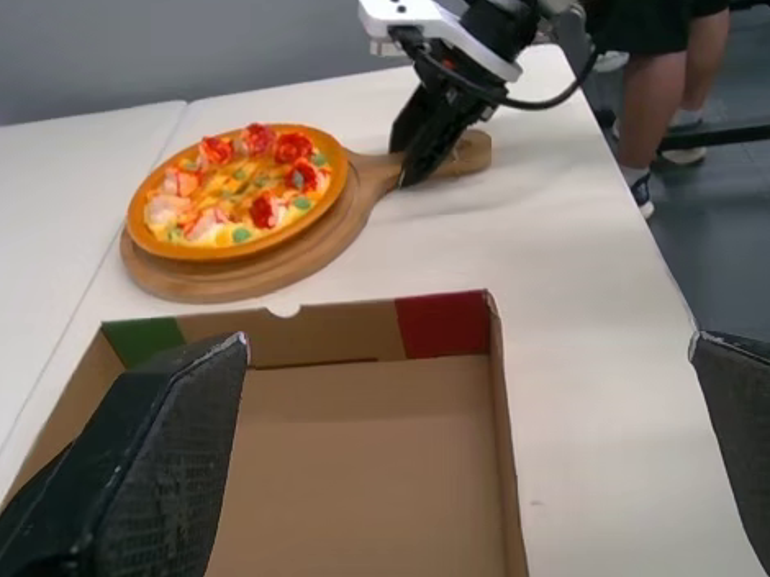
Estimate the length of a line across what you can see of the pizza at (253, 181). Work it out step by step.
True size: about 15.0 cm
Edges: (143, 222), (331, 153)
Size in pixels = sqrt((331 - 143)^2 + (222 - 153)^2) = 200 px
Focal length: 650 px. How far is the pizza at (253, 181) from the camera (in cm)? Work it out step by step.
Distance from the camera = focal length * true size / size in pixels = 650 * 15.0 / 200 = 48.8 cm
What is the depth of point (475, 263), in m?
0.433
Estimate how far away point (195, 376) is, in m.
0.078
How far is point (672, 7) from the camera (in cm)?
37.8
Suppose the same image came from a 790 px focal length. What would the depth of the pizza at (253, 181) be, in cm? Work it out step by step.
Distance from the camera = focal length * true size / size in pixels = 790 * 15.0 / 200 = 59.2 cm
